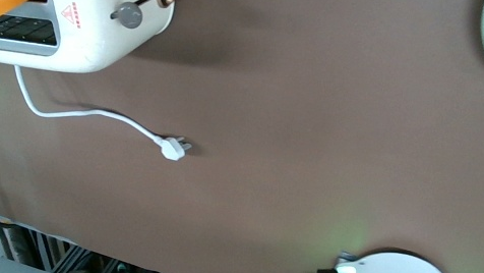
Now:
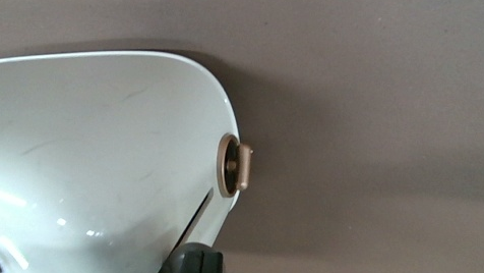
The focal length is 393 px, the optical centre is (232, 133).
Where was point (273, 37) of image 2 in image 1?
out of view
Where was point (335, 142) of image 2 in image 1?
out of view
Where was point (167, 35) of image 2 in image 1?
out of view
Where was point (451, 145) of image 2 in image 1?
out of view
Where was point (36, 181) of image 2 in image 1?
out of view
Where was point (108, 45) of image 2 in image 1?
out of view
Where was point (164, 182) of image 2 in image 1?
out of view
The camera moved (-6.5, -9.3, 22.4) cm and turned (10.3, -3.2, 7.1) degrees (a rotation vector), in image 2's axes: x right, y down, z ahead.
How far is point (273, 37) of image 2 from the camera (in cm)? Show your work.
Same point in image 1: out of view, so can't triangulate
Depth ≈ 25.2 cm
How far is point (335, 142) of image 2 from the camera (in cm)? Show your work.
Same point in image 1: out of view, so can't triangulate
Depth ≈ 27.0 cm
